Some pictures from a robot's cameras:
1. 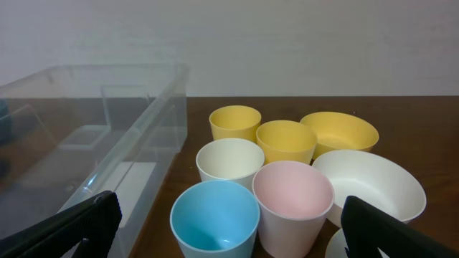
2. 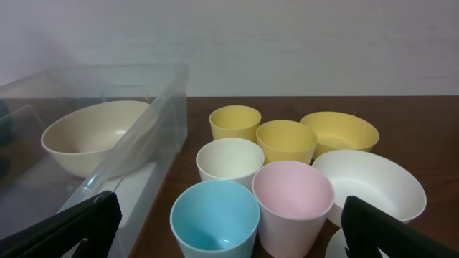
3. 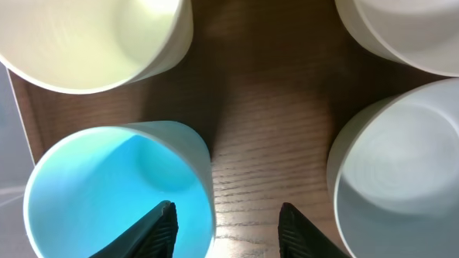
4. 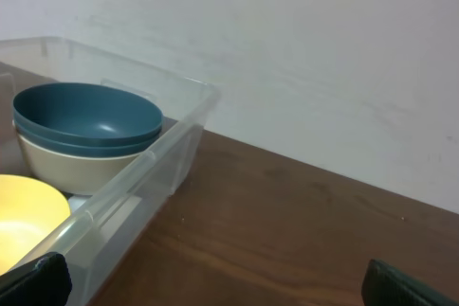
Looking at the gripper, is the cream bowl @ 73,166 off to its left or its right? left
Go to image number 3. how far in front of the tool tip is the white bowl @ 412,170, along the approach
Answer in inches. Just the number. 2.9
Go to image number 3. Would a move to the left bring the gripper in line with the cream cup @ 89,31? Yes
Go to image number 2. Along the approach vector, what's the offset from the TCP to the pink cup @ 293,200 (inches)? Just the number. 5.3
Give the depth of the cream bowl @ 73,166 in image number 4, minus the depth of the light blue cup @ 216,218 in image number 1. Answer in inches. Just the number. 2.5
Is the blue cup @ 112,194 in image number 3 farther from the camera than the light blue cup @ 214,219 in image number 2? No
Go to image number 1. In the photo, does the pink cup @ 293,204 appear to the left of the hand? No
